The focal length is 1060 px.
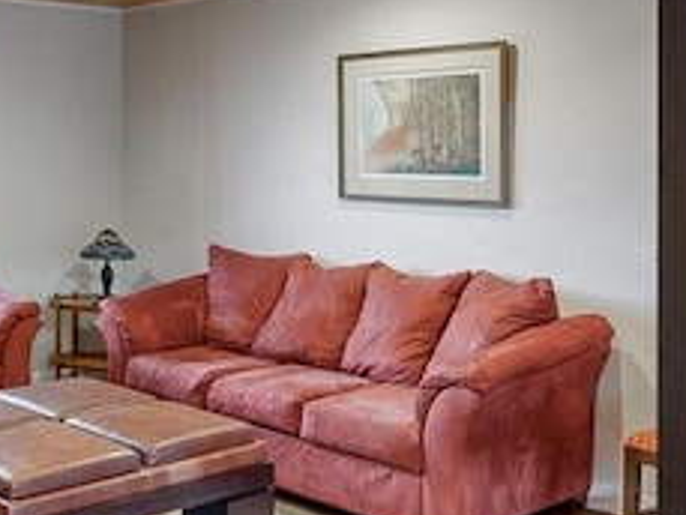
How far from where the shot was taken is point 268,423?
4.30 metres

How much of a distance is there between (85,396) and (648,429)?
2.06m

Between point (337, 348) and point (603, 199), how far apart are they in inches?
51.1

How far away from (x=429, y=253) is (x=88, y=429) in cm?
211

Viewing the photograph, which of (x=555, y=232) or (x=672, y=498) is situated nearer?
(x=672, y=498)

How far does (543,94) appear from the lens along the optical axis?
15.0 feet

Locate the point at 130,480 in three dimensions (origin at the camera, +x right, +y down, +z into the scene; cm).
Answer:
(-64, 66, 317)

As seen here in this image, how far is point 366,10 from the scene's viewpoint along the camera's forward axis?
518 centimetres

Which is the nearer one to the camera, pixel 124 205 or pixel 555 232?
pixel 555 232

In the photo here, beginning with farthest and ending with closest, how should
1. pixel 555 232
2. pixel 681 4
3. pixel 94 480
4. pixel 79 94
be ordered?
pixel 79 94 → pixel 555 232 → pixel 94 480 → pixel 681 4

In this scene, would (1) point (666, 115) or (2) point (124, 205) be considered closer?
(1) point (666, 115)

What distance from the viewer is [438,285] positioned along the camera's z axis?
462 cm

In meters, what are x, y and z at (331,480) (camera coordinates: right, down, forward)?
(-0.06, 0.84, 4.12)

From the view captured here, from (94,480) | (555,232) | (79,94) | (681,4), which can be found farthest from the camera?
(79,94)

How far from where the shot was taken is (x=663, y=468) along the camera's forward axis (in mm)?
2261

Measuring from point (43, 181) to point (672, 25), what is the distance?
15.4 feet

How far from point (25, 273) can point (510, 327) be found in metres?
3.16

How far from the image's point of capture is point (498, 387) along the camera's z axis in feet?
12.5

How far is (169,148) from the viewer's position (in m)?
6.28

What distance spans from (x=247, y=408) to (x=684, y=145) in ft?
8.43

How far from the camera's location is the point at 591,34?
441cm

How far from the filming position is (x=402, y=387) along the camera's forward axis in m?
4.38

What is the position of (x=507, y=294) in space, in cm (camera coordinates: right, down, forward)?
(63, 14, 431)
